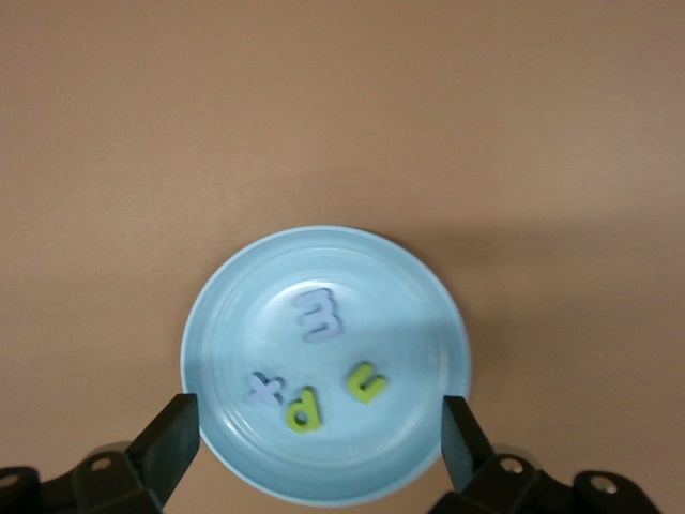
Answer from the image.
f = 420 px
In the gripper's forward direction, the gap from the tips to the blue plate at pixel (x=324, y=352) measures 14 cm.
